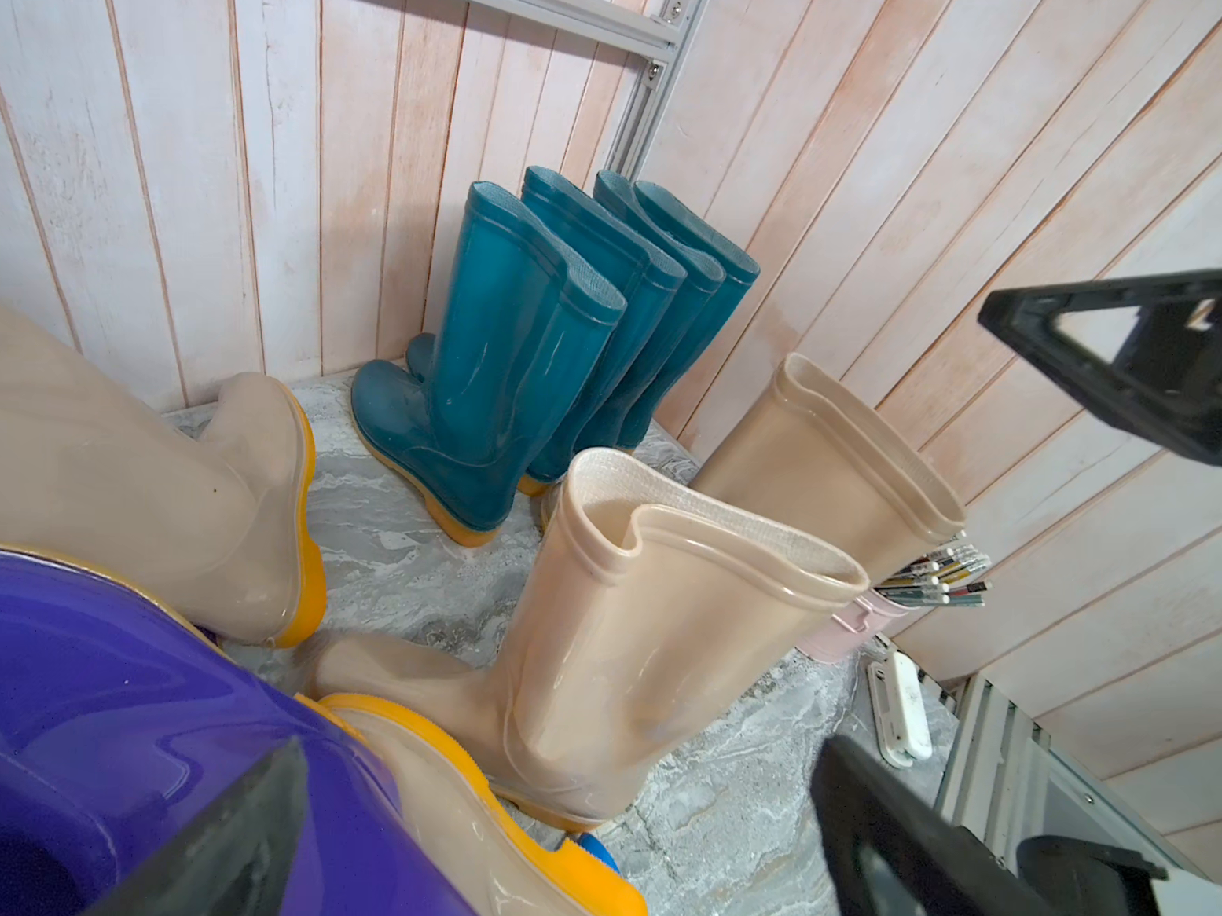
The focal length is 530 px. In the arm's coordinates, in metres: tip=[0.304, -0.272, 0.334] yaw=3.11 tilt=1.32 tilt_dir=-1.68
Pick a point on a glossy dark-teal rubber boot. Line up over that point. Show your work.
Glossy dark-teal rubber boot: at (460, 426)
Going straight down, the gripper lands at: (444, 911)
Offset right in the picture ≈ -0.027 m, after correcting for the viewing angle (in raw pixels, the point is right of the landing spot)
Offset up in the picture ≈ 0.323 m
Picture right, in the arm's axes = (cos(yaw), sin(yaw)) = (cos(3.11), sin(3.11)) = (-1.000, 0.032)
Picture up, in the arm's axes = (-sin(yaw), cos(yaw)) = (-0.032, -1.000)
Move = offset right · picture right + offset up · picture up = -0.027 · (-1.000, 0.032) + 0.323 · (-0.032, -1.000) = (0.017, -0.324) m
Goal = tip + move = (0.304, -0.272) + (0.017, -0.324) = (0.321, -0.596) m
Distance to move = √(0.017² + (-0.324)²) = 0.324 m
Lined up before the move (within 0.02 m)? 0.324 ≥ 0.02, so no
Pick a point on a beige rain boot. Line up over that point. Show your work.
Beige rain boot: at (811, 463)
Going straight down, the gripper lands at: (444, 911)
Offset right in the picture ≈ 0.205 m
Offset up in the picture ≈ 0.229 m
Picture right, in the arm's axes = (cos(yaw), sin(yaw)) = (cos(3.11), sin(3.11)) = (-1.000, 0.032)
Picture up, in the arm's axes = (-sin(yaw), cos(yaw)) = (-0.032, -1.000)
Move = offset right · picture right + offset up · picture up = 0.205 · (-1.000, 0.032) + 0.229 · (-0.032, -1.000) = (-0.212, -0.222) m
Goal = tip + move = (0.304, -0.272) + (-0.212, -0.222) = (0.092, -0.494) m
Distance to move = √((-0.212)² + (-0.222)²) = 0.307 m
Lined up before the move (within 0.02 m)? 0.307 ≥ 0.02, so no
